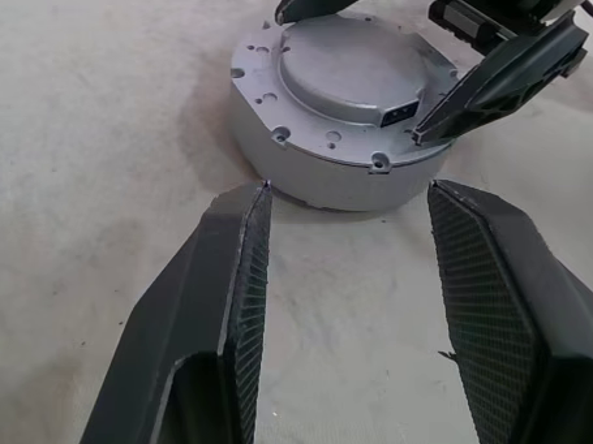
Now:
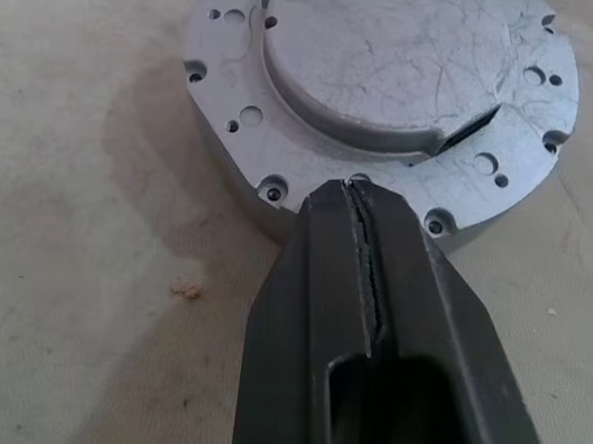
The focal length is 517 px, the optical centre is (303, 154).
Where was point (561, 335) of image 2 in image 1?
hidden
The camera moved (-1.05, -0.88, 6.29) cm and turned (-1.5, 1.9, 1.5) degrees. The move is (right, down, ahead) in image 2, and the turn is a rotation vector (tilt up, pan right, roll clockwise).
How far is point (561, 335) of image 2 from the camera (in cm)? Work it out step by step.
Same point in image 1: hidden, so can't triangulate
Depth ≈ 12.2 cm
